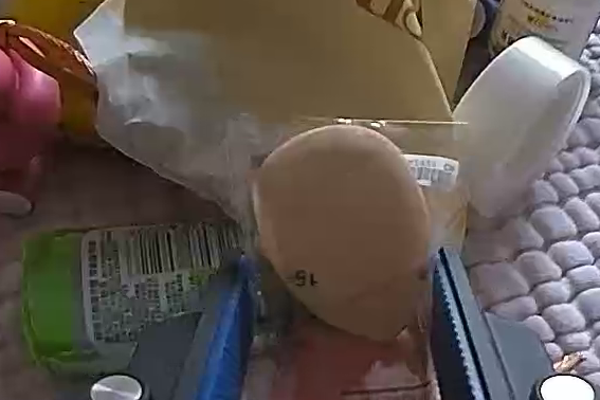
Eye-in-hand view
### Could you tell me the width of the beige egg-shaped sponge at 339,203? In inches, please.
1.1

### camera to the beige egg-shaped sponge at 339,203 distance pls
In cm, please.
10.6

